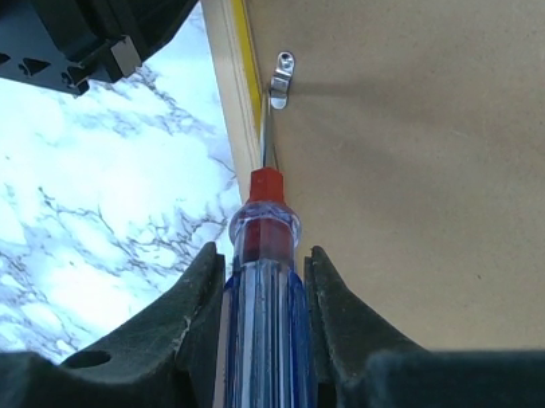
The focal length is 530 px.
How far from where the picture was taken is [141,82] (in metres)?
0.268

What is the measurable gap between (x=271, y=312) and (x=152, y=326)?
0.032 metres

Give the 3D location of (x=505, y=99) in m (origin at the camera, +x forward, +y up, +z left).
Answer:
(0.175, 0.036, -0.080)

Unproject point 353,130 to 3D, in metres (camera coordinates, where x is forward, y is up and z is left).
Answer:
(0.208, 0.029, -0.033)

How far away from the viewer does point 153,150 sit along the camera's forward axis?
0.924 feet

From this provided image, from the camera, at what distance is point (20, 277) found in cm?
40.1

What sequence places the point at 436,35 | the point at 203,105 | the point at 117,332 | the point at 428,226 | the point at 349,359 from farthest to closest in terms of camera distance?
the point at 203,105 → the point at 428,226 → the point at 436,35 → the point at 117,332 → the point at 349,359

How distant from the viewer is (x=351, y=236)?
0.750 ft

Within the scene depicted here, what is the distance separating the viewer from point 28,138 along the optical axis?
13.13 inches

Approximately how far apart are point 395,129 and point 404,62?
2.6cm

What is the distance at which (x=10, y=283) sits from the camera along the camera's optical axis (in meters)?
0.412

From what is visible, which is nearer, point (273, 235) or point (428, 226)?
point (273, 235)

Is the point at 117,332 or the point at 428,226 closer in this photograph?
the point at 117,332

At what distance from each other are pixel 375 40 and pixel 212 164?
0.354 feet

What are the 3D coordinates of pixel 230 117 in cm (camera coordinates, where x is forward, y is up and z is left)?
(23.6, 3.9, 1.9)

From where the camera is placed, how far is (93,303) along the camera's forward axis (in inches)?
14.36

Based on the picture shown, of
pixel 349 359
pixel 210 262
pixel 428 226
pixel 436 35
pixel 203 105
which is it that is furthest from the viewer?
pixel 203 105

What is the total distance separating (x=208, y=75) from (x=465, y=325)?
159 millimetres

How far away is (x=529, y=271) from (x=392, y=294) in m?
0.059

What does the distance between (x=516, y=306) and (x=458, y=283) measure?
23 millimetres

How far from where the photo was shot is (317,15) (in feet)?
0.649

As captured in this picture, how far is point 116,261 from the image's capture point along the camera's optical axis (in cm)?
33.3
